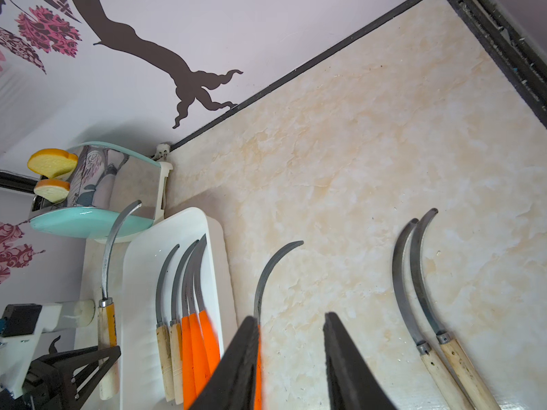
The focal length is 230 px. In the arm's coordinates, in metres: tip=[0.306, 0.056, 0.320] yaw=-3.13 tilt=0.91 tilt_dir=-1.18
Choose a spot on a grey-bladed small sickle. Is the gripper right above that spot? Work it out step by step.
Grey-bladed small sickle: pixel (290, 245)
Going straight down, the gripper lands at: (377, 301)
Error right in the picture ≈ -0.148 m
Error up in the picture ≈ 0.092 m
Picture right, in the arm's axes = (cos(yaw), sin(yaw)) = (cos(-3.13), sin(-3.13)) = (-1.000, -0.012)
Picture up, in the arm's axes = (-sin(yaw), cos(yaw)) = (0.012, -1.000)
Move = error right * picture right + error up * picture up = -0.148 * (-1.000, -0.012) + 0.092 * (0.012, -1.000) = (0.149, -0.090) m
Goal = tip + move = (0.306, 0.056) + (0.149, -0.090) = (0.455, -0.034) m
Length of the move = sqrt(0.149^2 + (-0.090)^2) = 0.174 m
Lined up (within 0.02 m)? 0.174 >= 0.02, so no
